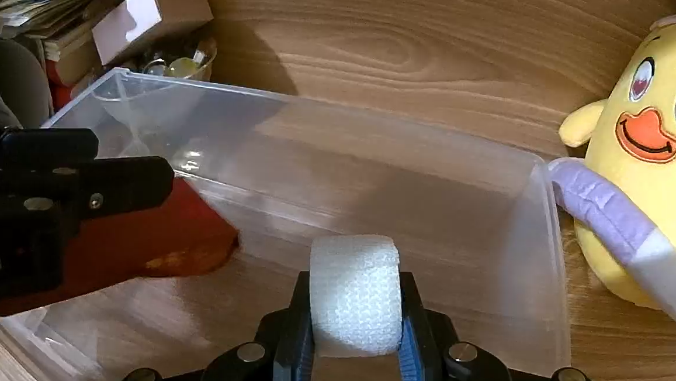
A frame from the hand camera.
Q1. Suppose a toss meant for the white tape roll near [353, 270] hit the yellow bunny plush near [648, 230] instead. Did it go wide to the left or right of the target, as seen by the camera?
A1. Right

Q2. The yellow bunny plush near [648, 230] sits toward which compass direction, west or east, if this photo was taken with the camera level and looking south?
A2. West

